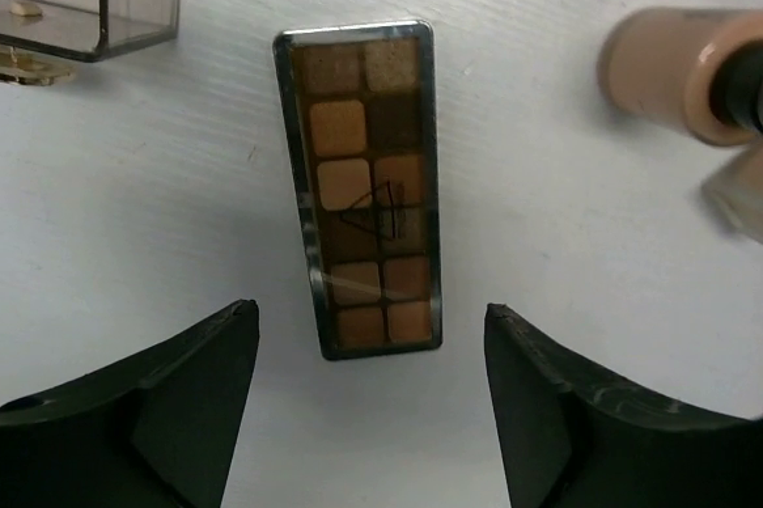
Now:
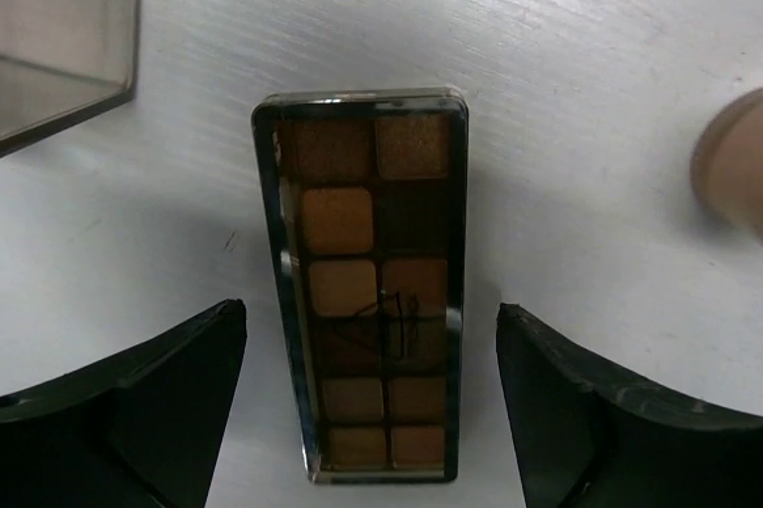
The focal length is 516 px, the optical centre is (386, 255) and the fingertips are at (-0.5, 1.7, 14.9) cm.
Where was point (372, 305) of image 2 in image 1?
[367, 195]
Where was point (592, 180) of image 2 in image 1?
[525, 87]
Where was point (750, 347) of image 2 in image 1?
[656, 218]
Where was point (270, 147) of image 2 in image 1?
[287, 69]
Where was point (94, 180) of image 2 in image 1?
[141, 108]
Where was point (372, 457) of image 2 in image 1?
[372, 336]
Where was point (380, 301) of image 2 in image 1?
[374, 191]
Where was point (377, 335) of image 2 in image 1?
[373, 221]
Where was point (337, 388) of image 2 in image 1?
[342, 273]
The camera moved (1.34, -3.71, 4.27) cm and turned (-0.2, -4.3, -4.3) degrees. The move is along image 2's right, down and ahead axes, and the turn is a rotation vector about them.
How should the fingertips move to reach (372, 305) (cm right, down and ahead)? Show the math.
In image 1: (367, 195)
Lens distortion: small
Corrected for the turn = (367, 195) rotated by (0.2, 4.3, 4.3) degrees = (410, 193)
Disparity in y = 193 - 305 = -112 px
Pixels from centre = 193 - 255 = -62 px
Depth = (focal length * move down - pixels from centre * move ahead) / disparity = (516 * (-3.71) - (-62) * 4.27) / (-112) = (-1914.36 - (-264.74)) / (-112) = -1649.62 / (-112) = 14.7 cm
Right of the camera = (x - centre x) * depth / focal length = (372 - 386) * 14.7 / 516 = -0.4 cm
Down from the camera = (y - centre y) * depth / focal length = (305 - 255) * 14.7 / 516 = 1.4 cm
Offset = (right, down, depth) - fingertips = (-0.4, 1.4, 14.7) - (-0.5, 1.7, 14.9) = (0.1, -0.3, -0.2) cm
Would the fingertips close on that exact spot? yes
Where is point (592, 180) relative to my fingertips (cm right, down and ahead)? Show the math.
In image 1: (525, 87)
Lens distortion: small
Corrected for the turn = (525, 87) rotated by (0.2, 4.3, 4.3) degrees = (580, 94)
Disparity in y = 94 - 180 = -86 px
Pixels from centre = 94 - 255 = -161 px
Depth = (focal length * move down - pixels from centre * move ahead) / disparity = (516 * (-3.71) - (-161) * 4.27) / (-86) = (-1914.36 - (-687.47)) / (-86) = -1226.89 / (-86) = 14.3 cm
Right of the camera = (x - centre x) * depth / focal length = (592 - 386) * 14.3 / 516 = 5.7 cm
Down from the camera = (y - centre y) * depth / focal length = (180 - 255) * 14.3 / 516 = -2.1 cm
Offset = (right, down, depth) - fingertips = (5.7, -2.1, 14.3) - (-0.5, 1.7, 14.9) = (6.2, -3.8, -0.6) cm
Would the fingertips close on that exact spot? no
